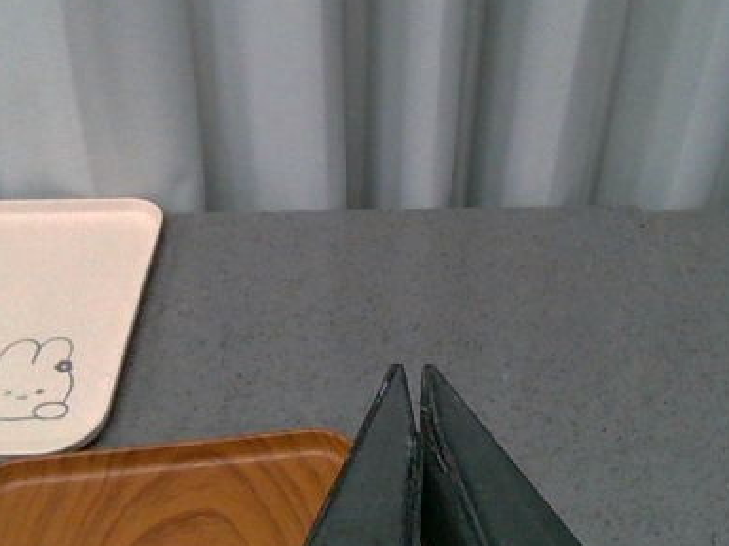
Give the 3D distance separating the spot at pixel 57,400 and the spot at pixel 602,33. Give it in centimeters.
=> 48.2cm or so.
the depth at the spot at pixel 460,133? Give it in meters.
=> Approximately 0.640m.
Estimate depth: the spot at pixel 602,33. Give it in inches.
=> 23.4in, roughly.
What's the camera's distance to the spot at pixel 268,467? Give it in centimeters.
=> Maybe 42.7cm.
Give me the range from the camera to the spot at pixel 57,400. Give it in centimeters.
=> Approximately 46.5cm.
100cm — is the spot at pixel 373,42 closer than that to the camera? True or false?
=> true
